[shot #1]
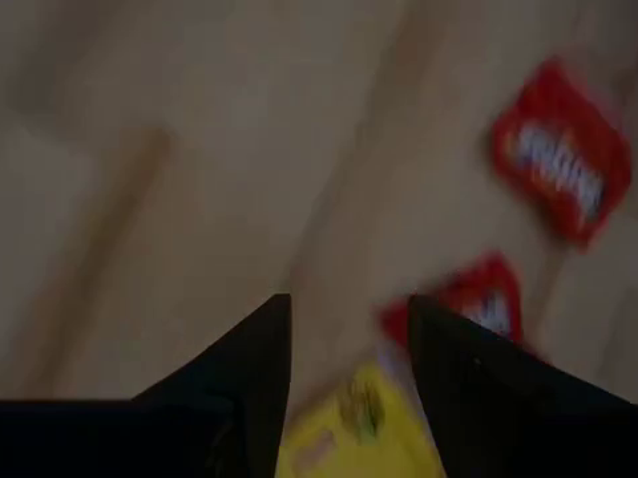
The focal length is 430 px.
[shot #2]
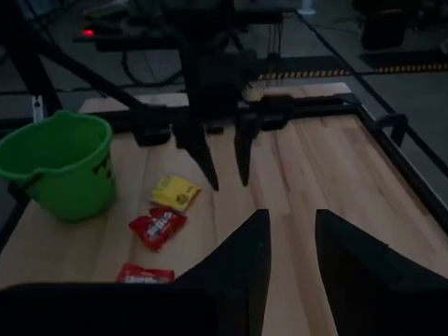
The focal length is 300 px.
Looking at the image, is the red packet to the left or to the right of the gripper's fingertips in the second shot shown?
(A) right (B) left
B
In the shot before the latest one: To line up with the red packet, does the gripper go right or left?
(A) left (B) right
B
